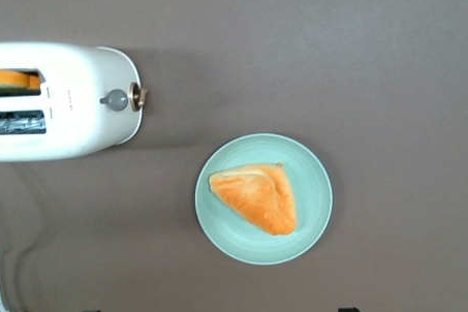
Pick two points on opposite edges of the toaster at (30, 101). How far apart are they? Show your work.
True size ≈ 12.7 cm
Endpoints: (30, 42), (30, 160)
Size in the image = 160 − 42 = 118 px
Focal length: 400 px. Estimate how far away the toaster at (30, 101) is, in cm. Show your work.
Distance from the camera = focal length × true size ÷ size in the image = 400 × 12.7 ÷ 118 = 43.1 cm
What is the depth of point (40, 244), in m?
0.633
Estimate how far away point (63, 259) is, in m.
0.637
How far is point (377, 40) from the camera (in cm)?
54.6
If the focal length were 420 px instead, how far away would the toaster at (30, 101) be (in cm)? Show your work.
Distance from the camera = focal length × true size ÷ size in the image = 420 × 12.7 ÷ 118 = 45.2 cm
